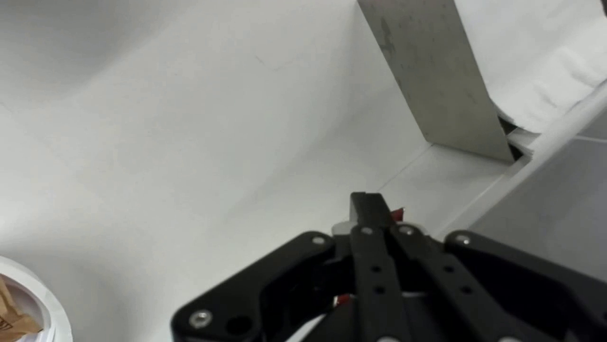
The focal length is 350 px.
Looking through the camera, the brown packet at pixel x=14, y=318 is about 24.8 cm away.
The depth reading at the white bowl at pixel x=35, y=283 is 23.6 cm.
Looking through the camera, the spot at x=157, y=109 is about 28.2 cm away.
